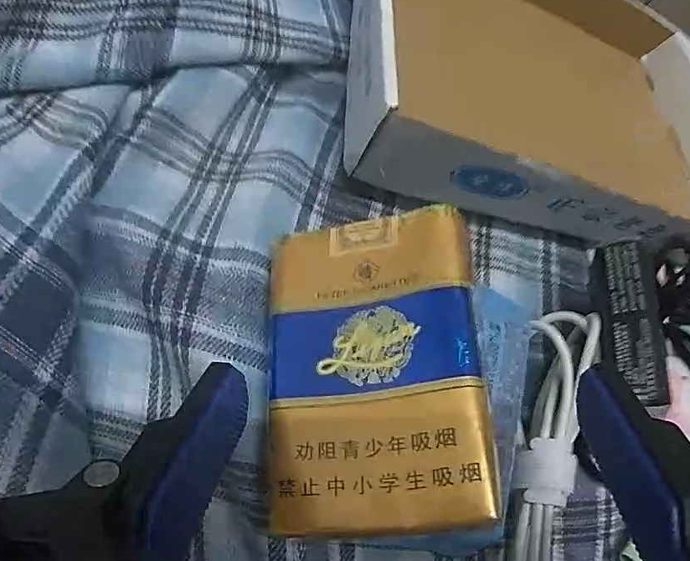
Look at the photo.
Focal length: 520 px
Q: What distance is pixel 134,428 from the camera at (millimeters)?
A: 130mm
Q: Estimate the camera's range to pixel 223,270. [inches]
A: 6in
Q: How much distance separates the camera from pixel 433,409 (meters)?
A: 0.11m
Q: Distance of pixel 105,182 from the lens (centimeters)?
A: 15cm
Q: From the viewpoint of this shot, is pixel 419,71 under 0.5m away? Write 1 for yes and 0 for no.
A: 1
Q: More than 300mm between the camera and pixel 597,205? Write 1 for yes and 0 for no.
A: 0
